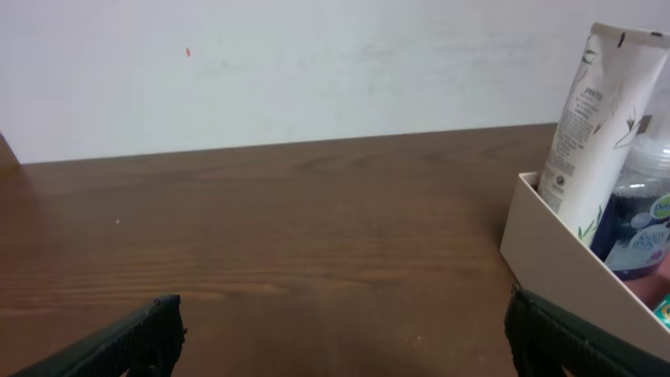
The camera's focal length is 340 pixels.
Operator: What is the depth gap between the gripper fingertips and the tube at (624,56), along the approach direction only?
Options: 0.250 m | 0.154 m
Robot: 0.154 m
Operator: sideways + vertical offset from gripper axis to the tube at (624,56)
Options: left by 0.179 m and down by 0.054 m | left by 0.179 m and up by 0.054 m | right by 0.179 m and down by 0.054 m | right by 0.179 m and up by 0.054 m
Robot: right by 0.179 m and up by 0.054 m
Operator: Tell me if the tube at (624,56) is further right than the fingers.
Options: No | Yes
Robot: Yes
